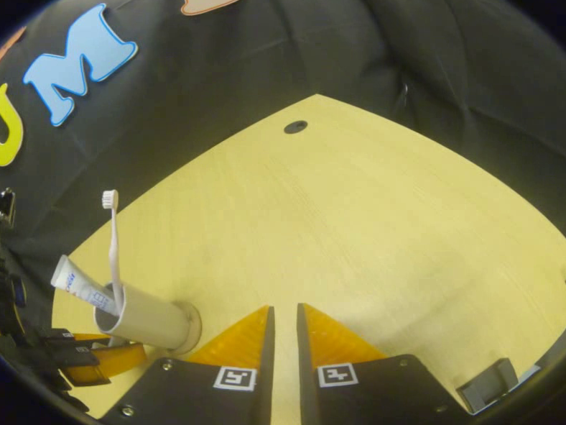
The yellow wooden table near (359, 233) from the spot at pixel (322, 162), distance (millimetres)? Around 160 mm
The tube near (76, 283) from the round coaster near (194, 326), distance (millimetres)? Around 164 mm
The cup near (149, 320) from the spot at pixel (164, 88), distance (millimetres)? Around 468 mm
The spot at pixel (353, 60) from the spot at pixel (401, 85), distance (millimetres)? Around 170 mm
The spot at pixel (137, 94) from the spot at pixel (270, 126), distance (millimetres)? Around 316 mm
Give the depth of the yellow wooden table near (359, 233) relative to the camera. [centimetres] Around 28.1 cm
